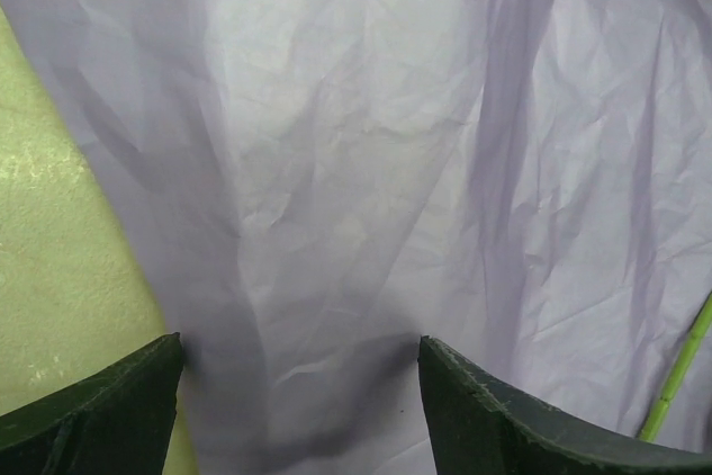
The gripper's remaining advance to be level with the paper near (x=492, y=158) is 6.5 cm.
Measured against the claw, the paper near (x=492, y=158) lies right.
